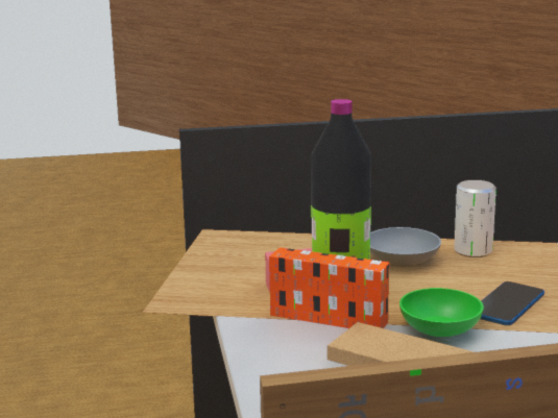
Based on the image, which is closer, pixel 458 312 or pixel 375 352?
pixel 375 352

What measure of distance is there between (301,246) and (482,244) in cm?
31.7

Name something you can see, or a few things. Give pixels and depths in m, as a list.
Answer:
- phone (509, 302): 1.354 m
- box (329, 288): 1.294 m
- bowl (404, 244): 1.591 m
- can (475, 218): 1.525 m

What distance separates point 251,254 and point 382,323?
1.201ft

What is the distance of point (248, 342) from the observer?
126.9cm

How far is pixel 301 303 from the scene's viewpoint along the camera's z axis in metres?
1.32

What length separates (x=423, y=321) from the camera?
123.8 cm

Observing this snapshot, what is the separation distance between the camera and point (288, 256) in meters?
1.31

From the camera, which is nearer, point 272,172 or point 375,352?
point 375,352

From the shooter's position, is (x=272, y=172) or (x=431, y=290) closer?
(x=431, y=290)

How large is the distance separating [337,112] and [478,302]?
0.34m

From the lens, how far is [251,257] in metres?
1.57

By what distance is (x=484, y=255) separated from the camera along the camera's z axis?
5.086 feet

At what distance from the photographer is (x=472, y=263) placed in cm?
152.8

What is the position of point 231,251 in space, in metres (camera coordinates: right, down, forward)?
(-0.084, 0.075, 1.603)

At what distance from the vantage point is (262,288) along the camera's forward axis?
1.45 metres

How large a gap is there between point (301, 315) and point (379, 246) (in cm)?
30.1

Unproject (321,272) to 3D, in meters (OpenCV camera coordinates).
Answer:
(0.061, 0.091, 1.292)
